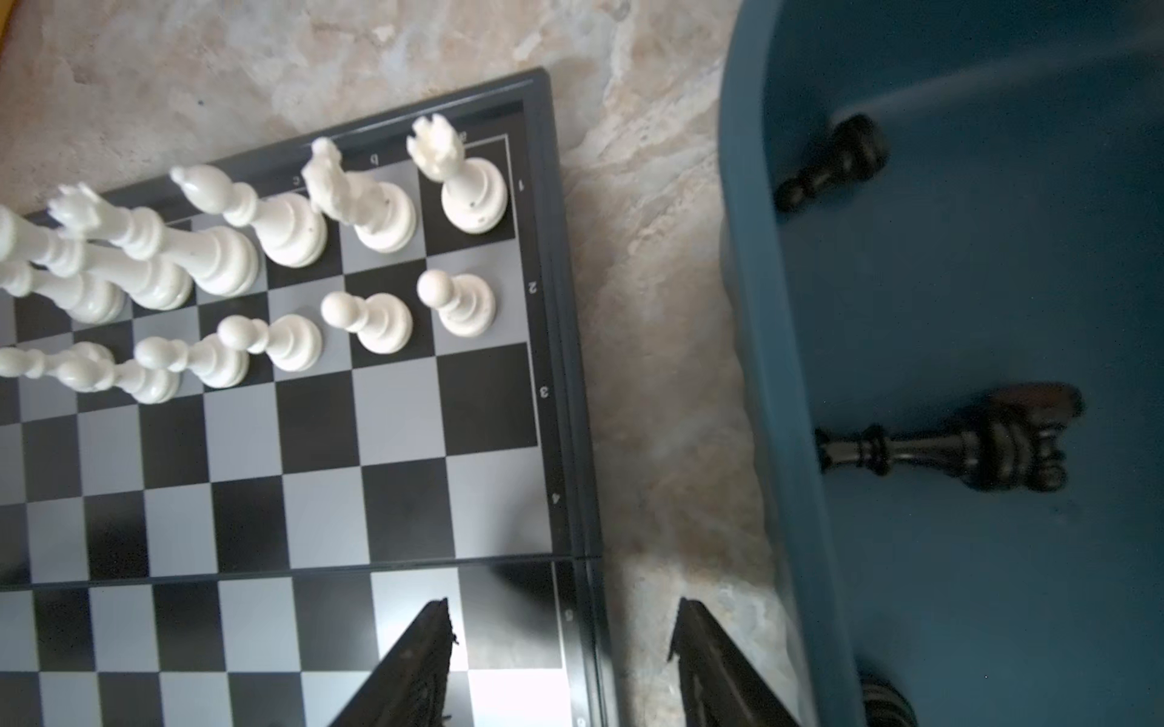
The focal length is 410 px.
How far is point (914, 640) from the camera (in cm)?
11.2
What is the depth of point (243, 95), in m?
0.16
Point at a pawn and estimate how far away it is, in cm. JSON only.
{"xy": [377, 319], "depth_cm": 11.4}
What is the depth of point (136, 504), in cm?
13.8
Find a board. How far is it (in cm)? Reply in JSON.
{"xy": [232, 534], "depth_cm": 13.1}
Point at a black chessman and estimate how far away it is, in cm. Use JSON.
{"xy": [996, 448], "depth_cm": 9.7}
